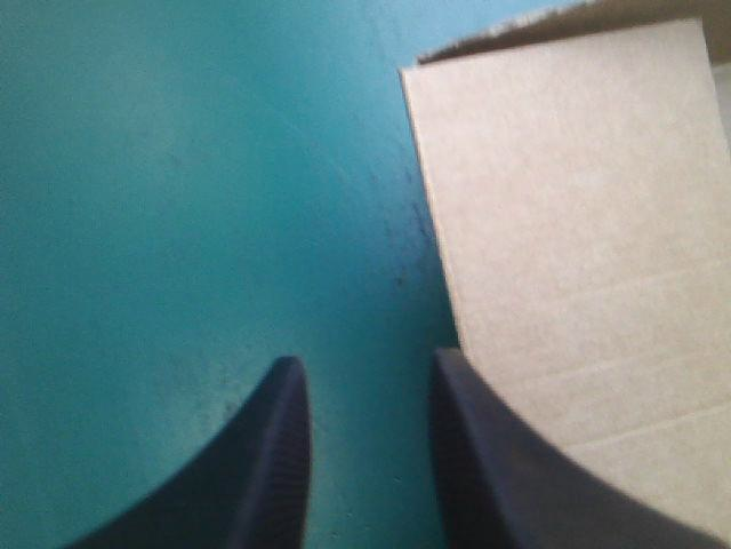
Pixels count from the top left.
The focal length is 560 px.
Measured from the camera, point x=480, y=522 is 0.075 m away.
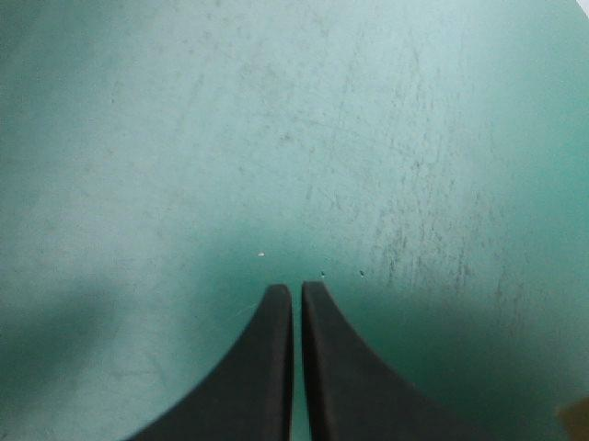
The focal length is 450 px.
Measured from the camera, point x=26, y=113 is 0.179 m away.
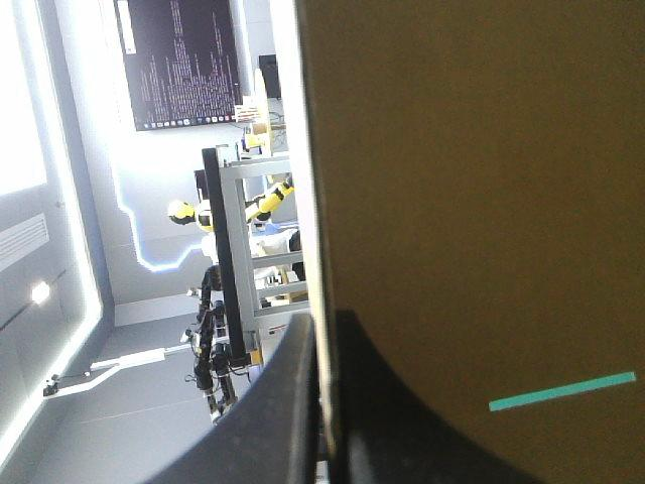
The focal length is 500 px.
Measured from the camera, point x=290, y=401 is 0.078 m away.
